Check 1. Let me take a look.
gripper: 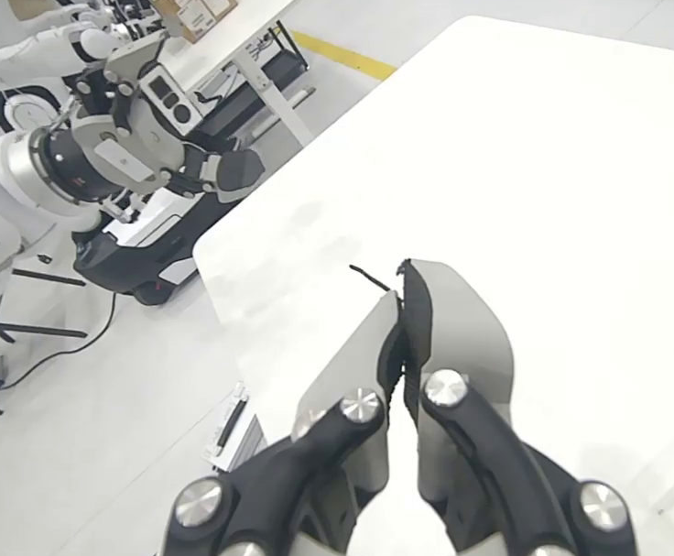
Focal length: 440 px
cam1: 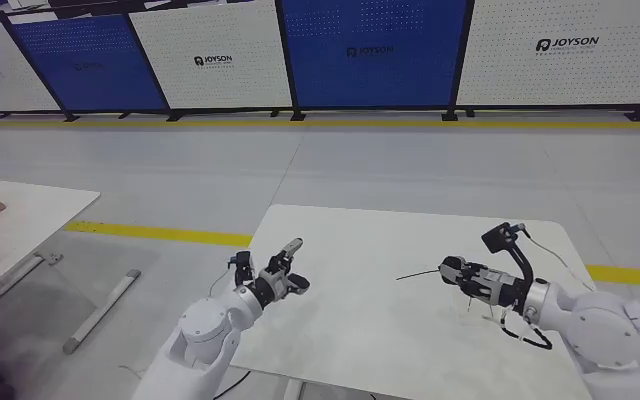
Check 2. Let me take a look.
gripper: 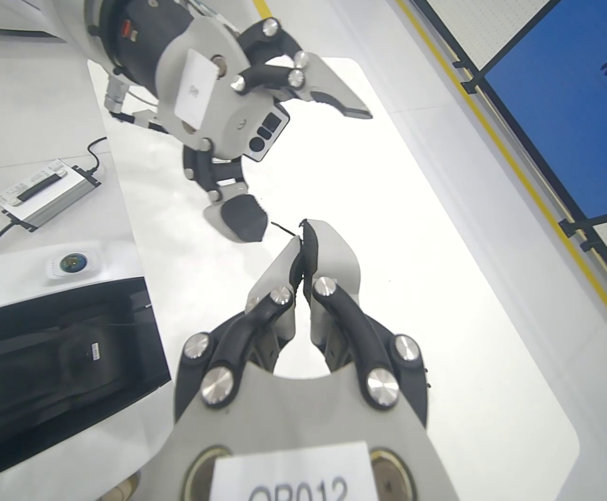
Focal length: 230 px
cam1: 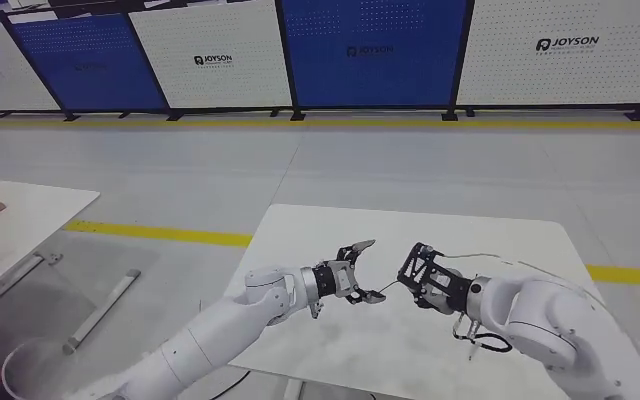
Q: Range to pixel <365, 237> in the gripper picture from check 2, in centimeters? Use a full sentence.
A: From where the picture was taken, pixel <365, 237> in the gripper picture from check 2 is about 40.4 cm away.
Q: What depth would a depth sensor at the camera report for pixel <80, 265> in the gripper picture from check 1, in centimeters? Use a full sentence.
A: The camera is separated from pixel <80, 265> in the gripper picture from check 1 by 184.5 cm.
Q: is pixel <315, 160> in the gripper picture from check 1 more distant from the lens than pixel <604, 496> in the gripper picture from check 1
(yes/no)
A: yes
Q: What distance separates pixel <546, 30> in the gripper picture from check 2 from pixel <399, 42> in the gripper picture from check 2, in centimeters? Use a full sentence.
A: The estimated distance from pixel <399, 42> in the gripper picture from check 2 to pixel <546, 30> in the gripper picture from check 2 is 94.3 cm.
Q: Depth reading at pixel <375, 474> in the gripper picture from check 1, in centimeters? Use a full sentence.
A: Looking through the camera, pixel <375, 474> in the gripper picture from check 1 is about 8.4 cm away.
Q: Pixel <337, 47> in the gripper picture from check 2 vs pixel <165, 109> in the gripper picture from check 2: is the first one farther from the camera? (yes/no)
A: yes
